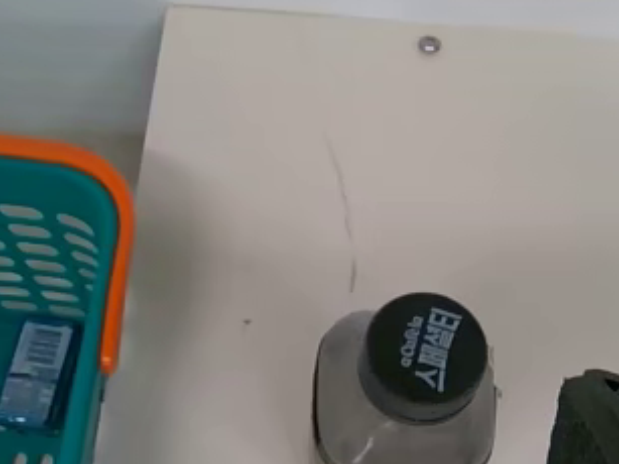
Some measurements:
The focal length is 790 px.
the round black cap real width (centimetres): 3.7
